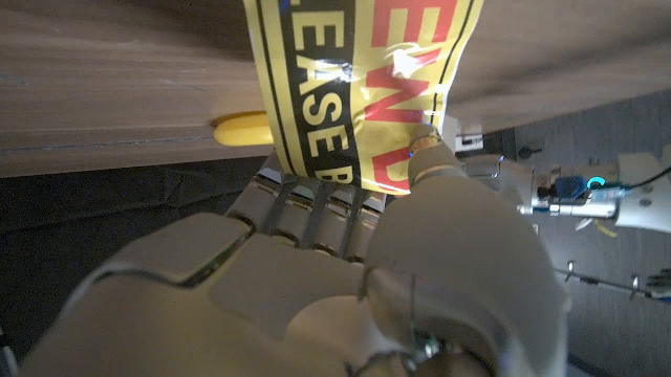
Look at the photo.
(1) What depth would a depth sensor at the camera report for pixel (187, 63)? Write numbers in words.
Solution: One hundred sixty-six millimetres.
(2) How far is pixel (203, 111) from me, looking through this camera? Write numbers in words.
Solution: Two hundred sixty-two millimetres.
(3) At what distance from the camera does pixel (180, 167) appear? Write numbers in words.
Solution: Five hundred ninety-four millimetres.
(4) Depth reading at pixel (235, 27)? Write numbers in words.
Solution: One hundred thirty-seven millimetres.
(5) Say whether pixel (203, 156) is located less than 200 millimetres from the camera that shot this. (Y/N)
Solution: N.
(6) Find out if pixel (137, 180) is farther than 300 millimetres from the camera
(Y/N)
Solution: Y.
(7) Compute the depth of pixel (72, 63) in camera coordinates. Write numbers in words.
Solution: One hundred forty-nine millimetres.
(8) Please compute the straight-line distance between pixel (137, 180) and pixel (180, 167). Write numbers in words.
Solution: Ninety-seven millimetres.
